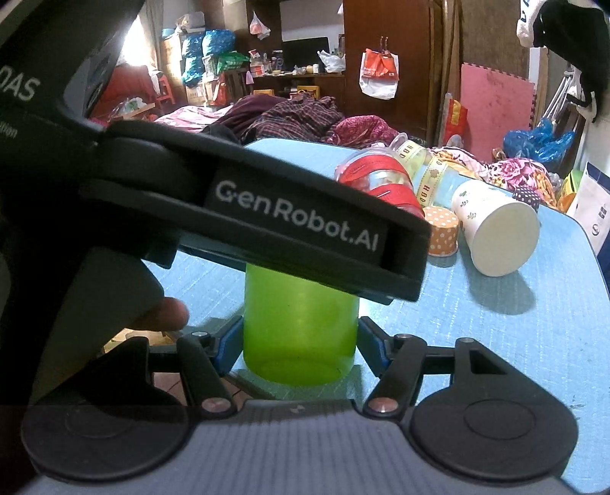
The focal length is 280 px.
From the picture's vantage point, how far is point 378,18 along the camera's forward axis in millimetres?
1670

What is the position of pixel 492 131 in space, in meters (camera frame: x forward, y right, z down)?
(1.963, 1.735, -1.131)

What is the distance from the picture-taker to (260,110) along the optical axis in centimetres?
121.5

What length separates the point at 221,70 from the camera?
2481 millimetres

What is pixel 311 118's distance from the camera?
122.4cm

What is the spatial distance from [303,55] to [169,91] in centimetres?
167.2

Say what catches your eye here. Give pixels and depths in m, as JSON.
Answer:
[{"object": "translucent green cup", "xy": [301, 331], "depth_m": 0.111}, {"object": "blue table", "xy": [533, 342], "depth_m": 0.152}]

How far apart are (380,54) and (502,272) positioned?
2.380m

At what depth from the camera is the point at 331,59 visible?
2.237m

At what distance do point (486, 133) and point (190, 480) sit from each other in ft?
9.346

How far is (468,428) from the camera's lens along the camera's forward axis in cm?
4.3

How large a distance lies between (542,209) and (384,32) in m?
2.315

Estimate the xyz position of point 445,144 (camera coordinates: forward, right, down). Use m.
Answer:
(2.117, 1.263, -0.977)

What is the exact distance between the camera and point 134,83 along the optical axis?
233.2cm

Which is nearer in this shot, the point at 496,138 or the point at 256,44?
the point at 496,138

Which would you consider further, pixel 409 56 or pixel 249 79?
pixel 249 79

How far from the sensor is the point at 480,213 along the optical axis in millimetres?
190
